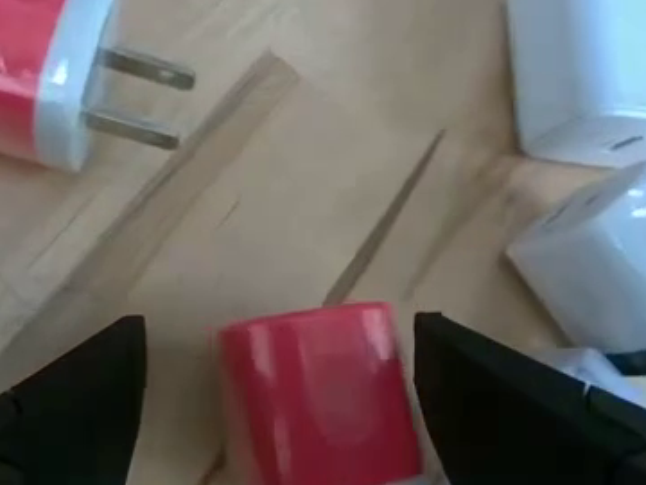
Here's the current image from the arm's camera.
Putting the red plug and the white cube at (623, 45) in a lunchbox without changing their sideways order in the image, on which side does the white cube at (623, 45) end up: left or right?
Right
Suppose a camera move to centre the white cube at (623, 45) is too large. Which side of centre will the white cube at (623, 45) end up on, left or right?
Left
